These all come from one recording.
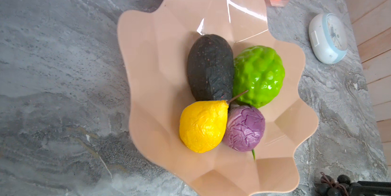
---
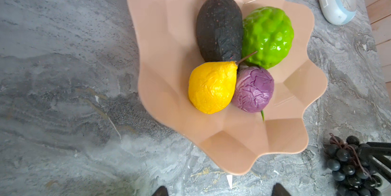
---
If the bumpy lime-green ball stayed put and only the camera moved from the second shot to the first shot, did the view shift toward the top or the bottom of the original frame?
The top
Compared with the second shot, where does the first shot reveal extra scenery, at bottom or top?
Top
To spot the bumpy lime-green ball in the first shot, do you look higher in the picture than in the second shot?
No
